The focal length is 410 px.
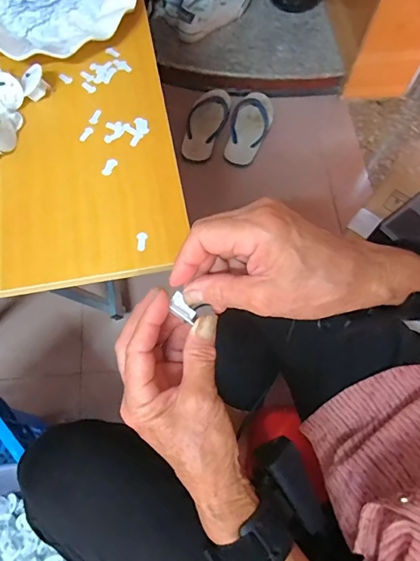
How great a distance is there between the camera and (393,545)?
12.16 inches

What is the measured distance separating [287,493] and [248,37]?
1.204m

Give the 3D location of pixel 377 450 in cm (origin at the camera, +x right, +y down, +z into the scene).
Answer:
(15.5, 16.1, 39.8)

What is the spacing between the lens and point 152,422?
0.892ft

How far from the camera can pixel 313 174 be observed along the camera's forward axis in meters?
1.058

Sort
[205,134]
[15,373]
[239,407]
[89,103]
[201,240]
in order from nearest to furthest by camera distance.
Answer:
[201,240]
[89,103]
[239,407]
[15,373]
[205,134]

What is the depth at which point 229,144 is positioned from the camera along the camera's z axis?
1.071 m

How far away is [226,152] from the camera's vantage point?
41.78 inches

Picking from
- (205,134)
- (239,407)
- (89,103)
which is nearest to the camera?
(89,103)

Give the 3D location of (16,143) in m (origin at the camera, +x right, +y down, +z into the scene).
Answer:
(-0.184, -0.129, 0.370)

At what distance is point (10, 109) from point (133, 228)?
177mm

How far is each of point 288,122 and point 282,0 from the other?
38.2cm

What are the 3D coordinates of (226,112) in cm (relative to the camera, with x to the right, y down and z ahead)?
(3.5, -43.7, 108.8)

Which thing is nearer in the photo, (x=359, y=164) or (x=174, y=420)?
(x=174, y=420)

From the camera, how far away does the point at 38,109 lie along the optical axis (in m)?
0.388

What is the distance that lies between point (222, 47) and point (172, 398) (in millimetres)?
1158

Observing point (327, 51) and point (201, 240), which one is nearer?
point (201, 240)

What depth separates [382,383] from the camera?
45.1 centimetres

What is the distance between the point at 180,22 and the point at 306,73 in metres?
0.381

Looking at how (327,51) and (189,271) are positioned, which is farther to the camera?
(327,51)

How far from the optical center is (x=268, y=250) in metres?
0.249

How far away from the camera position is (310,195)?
1.033 metres

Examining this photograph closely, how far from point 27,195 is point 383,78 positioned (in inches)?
41.86
